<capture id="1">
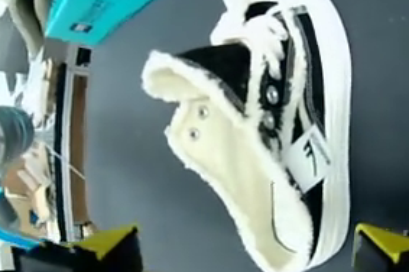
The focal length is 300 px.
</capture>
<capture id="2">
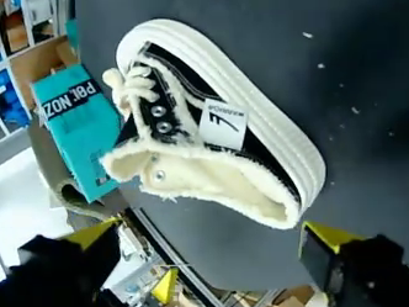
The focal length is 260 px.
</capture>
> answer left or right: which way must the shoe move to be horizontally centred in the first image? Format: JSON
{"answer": "left"}
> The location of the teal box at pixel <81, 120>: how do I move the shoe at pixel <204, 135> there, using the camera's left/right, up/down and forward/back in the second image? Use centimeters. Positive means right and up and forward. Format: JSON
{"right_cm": -26.9, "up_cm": 2.2, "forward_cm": 32.7}
